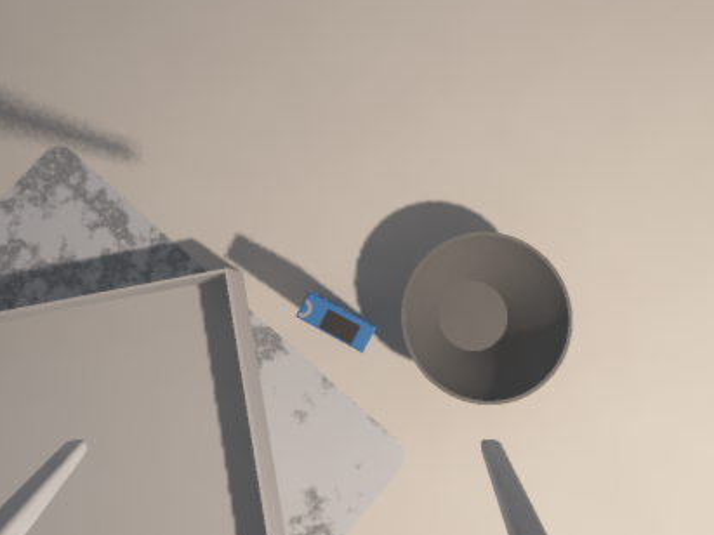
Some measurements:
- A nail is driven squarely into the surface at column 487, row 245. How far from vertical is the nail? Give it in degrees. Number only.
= 65
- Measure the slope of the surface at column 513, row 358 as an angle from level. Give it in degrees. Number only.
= 60
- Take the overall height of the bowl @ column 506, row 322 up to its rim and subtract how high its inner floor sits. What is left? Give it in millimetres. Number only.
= 41
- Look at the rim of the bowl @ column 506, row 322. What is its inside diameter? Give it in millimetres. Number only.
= 84
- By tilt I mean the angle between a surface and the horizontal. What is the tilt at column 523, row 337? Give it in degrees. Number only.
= 59
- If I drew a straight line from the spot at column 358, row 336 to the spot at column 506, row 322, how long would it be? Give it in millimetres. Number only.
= 111
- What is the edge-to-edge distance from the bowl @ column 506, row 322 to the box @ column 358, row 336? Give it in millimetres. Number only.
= 14
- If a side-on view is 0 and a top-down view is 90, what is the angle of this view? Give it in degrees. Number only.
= 86
